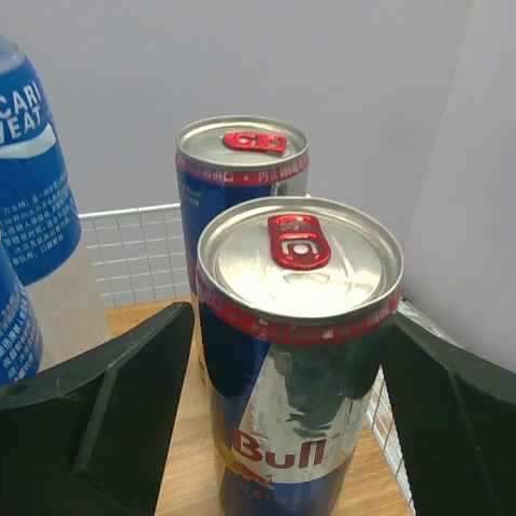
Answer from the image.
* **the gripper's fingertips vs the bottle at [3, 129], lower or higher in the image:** Lower
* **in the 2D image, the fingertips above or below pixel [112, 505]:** Above
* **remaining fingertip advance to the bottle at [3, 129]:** 1.0 inches
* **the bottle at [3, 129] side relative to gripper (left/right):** Left
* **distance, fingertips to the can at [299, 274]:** 2.1 inches
